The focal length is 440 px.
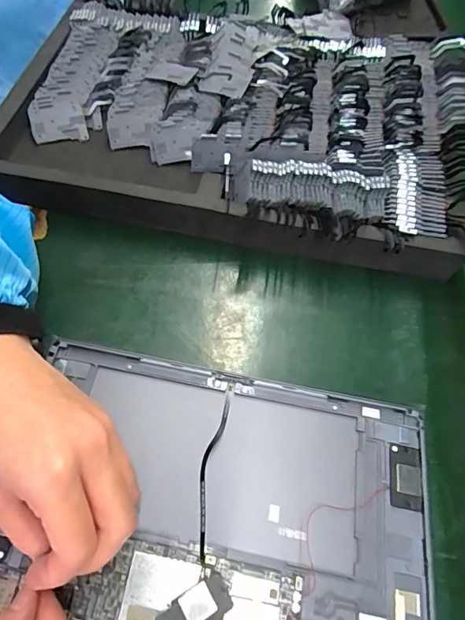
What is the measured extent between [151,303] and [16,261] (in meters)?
0.123

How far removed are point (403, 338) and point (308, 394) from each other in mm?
109

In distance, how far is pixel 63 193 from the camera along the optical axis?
37.1 centimetres

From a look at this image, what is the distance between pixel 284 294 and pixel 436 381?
13.2 cm

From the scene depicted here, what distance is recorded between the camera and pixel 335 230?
0.347 meters

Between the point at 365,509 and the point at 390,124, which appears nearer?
the point at 365,509

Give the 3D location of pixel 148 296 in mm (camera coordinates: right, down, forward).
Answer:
(-70, -11, 358)

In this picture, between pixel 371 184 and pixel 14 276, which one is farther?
pixel 371 184

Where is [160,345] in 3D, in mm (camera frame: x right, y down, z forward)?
(-56, 27, 339)

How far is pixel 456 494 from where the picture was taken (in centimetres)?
30.5

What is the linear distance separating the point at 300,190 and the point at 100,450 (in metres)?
0.262

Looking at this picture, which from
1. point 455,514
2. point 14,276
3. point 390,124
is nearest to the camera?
point 14,276

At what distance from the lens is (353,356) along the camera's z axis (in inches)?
13.84

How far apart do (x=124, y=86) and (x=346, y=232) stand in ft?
0.865

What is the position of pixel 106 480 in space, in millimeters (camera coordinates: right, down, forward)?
(-61, 82, 209)

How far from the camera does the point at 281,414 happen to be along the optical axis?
0.295 metres

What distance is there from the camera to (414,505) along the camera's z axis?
0.273 metres

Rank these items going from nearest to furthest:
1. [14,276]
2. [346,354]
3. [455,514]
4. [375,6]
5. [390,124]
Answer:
[14,276], [455,514], [346,354], [390,124], [375,6]

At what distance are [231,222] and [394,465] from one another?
0.214m

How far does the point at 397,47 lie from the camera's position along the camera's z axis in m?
0.478

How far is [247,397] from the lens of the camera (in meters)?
0.299

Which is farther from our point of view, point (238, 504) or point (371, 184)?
point (371, 184)

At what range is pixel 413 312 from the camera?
1.222ft
